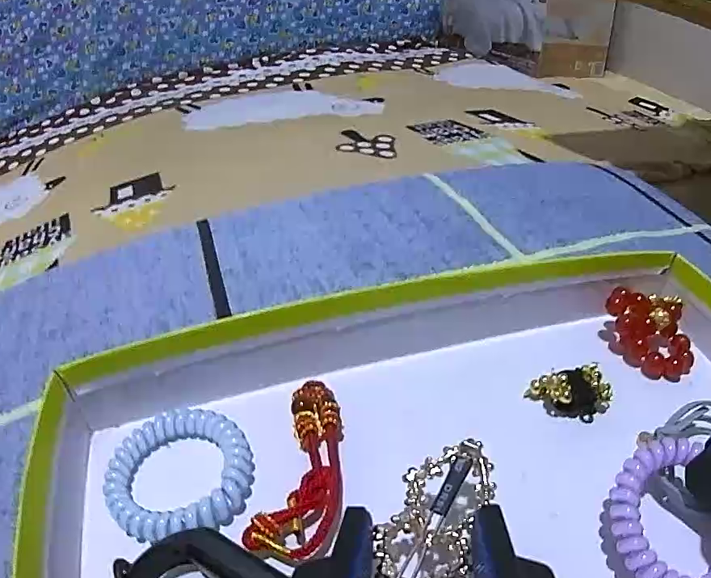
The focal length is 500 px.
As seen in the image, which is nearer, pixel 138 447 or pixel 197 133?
pixel 138 447

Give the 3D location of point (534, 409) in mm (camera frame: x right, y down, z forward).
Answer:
(66, 43, 170)

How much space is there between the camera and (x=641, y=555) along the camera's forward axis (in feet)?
0.342

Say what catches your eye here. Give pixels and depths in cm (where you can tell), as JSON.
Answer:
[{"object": "blue mat", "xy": [347, 234], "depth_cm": 28.0}, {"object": "hair clip", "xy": [435, 533], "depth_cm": 12.2}, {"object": "light-blue coil band", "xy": [181, 472]}, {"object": "patterned bedspread", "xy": [298, 120], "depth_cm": 75.5}, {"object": "red cord charm", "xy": [310, 476]}, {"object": "red bead bracelet", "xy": [649, 331]}]

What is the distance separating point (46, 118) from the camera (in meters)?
1.009

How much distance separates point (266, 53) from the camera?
1.207 meters

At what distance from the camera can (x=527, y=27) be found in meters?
1.063

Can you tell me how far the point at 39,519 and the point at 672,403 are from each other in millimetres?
233

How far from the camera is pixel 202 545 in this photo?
113mm

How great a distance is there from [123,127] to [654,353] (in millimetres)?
947

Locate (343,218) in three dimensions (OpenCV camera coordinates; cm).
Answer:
(-0.7, -4.2, 29.6)

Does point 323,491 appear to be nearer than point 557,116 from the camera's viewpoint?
Yes

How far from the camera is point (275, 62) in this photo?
3.843 feet

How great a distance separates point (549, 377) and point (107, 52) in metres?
1.253

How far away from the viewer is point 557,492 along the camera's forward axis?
0.140 m

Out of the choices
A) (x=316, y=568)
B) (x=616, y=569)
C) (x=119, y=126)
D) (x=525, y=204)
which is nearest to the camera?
(x=316, y=568)

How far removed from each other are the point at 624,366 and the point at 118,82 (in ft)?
4.130

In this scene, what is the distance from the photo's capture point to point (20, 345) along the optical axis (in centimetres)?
22.5
